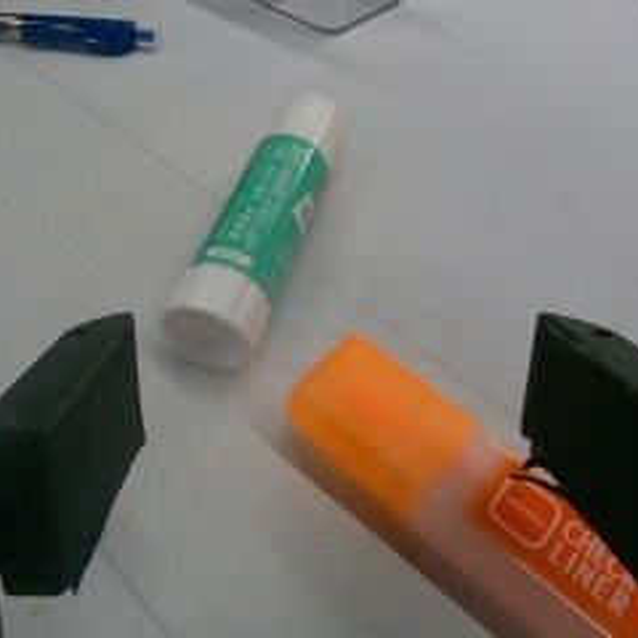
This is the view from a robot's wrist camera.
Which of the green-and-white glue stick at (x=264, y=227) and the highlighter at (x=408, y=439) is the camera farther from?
I'd go with the green-and-white glue stick.
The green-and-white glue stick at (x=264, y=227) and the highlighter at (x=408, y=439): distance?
roughly 2.6 in
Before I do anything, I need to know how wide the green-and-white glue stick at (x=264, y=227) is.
Somewhere near 0.9 in.
